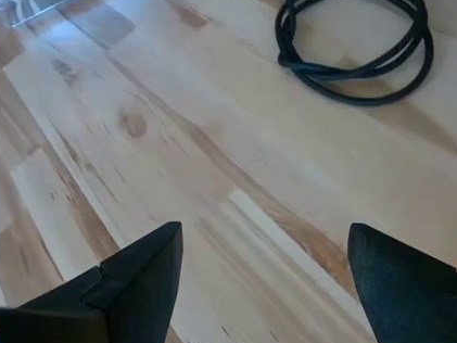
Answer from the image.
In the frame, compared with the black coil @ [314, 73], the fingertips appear lower.
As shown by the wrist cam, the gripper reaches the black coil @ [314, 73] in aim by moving up.
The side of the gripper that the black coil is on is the right.
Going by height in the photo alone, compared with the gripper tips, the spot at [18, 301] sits lower.
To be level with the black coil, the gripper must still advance 16.3 cm.
